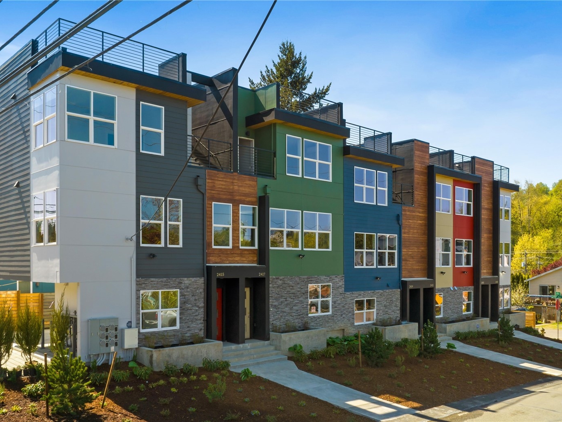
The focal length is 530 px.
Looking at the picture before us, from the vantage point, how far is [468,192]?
3003 cm

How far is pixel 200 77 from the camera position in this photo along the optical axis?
63.9 feet

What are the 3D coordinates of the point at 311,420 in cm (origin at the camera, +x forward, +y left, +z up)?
(1227, -71, -487)

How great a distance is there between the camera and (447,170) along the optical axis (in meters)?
27.7

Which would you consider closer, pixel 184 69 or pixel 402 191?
pixel 184 69

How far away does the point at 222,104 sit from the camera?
19057 millimetres

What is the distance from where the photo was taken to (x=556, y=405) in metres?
15.8

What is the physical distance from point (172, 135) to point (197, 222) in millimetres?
2890

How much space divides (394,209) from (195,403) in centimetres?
1539

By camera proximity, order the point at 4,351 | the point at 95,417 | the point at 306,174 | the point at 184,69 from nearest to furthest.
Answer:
1. the point at 95,417
2. the point at 4,351
3. the point at 184,69
4. the point at 306,174

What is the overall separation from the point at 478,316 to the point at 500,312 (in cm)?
313

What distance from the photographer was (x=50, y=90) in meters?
14.2

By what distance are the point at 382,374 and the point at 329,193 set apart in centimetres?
758

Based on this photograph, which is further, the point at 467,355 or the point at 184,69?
the point at 467,355

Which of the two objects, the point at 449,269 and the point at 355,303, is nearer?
the point at 355,303

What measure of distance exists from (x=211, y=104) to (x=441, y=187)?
14.0 m

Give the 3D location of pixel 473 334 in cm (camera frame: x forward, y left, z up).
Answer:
(2650, -956, -613)

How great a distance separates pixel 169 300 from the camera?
52.3 feet

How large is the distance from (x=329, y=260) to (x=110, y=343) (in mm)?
10100

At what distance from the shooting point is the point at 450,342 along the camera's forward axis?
24604 millimetres

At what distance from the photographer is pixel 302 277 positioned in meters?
20.4

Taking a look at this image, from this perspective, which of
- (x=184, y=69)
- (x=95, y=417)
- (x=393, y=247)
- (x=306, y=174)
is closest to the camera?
(x=95, y=417)

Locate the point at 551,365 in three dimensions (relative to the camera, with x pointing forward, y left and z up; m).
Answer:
(22.47, -11.36, -6.49)
